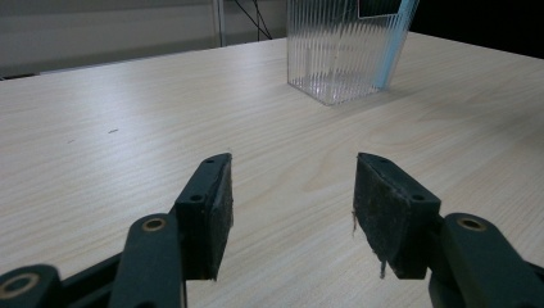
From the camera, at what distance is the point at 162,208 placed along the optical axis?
168 millimetres

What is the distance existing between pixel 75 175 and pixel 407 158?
0.806 ft

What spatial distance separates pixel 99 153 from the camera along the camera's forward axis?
213mm

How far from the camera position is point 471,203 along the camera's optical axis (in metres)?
0.180

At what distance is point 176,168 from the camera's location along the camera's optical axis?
20.1 cm

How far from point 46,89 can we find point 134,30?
1.226 m

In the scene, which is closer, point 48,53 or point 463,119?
point 463,119

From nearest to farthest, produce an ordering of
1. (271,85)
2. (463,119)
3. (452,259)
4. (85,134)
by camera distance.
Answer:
(452,259), (85,134), (463,119), (271,85)

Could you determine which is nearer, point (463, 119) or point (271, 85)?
point (463, 119)

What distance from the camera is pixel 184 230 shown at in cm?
7.1

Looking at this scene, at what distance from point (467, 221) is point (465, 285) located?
19mm

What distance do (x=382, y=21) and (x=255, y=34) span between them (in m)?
1.550

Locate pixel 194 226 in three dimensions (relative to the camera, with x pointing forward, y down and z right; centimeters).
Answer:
(7.1, 1.9, -2.0)

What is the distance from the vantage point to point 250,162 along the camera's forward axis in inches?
8.22

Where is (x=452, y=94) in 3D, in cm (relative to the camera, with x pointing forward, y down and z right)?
(32.6, -7.0, 21.5)

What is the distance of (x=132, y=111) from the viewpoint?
0.274 meters

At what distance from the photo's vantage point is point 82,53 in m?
1.284
